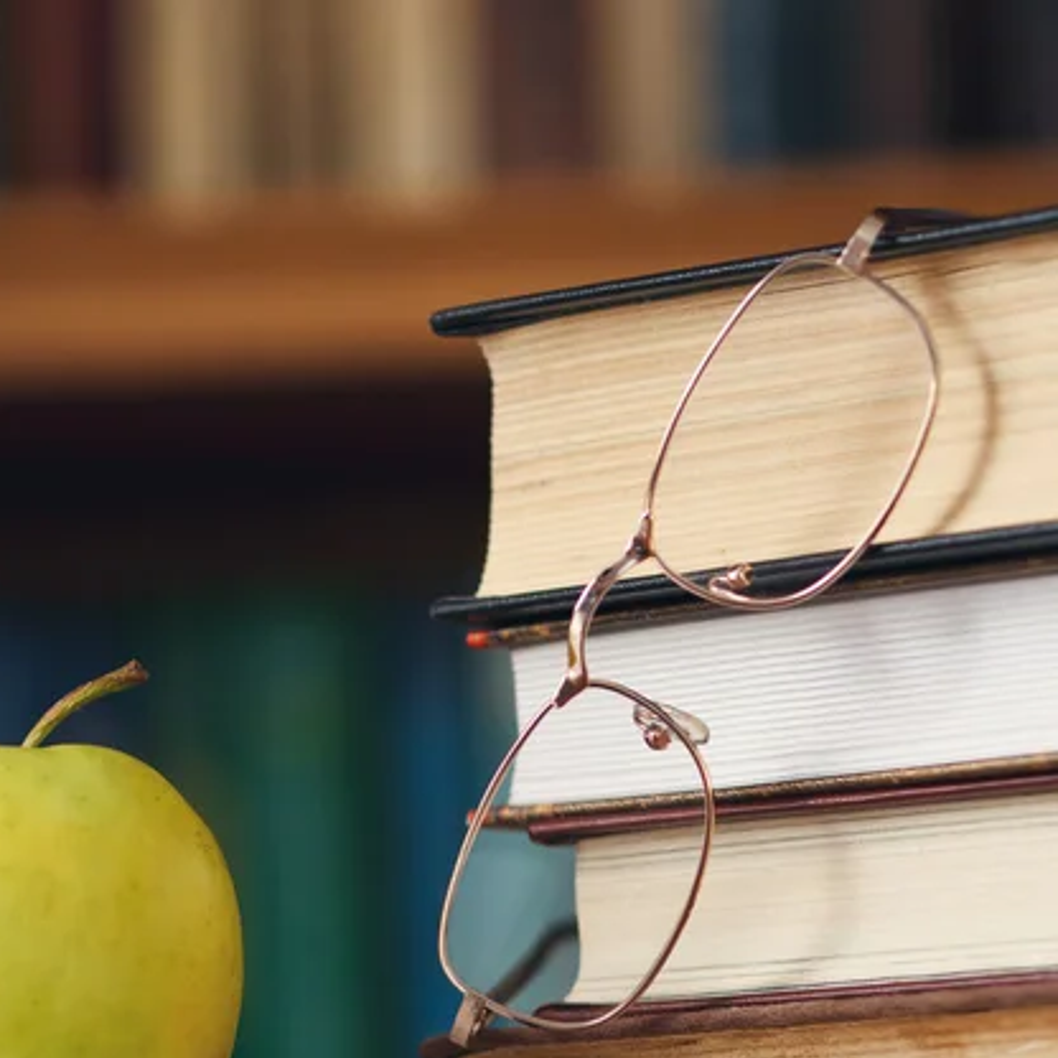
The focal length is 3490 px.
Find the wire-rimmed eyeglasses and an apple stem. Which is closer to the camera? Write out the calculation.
Wire-rimmed eyeglasses: pixel (713, 591), depth ~ 47.3 cm
Apple stem: pixel (85, 698), depth ~ 54.2 cm
Depths: 47.3 < 54.2
Closer: wire-rimmed eyeglasses
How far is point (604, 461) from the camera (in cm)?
50.1
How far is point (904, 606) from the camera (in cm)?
47.5
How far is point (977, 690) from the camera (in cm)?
47.0
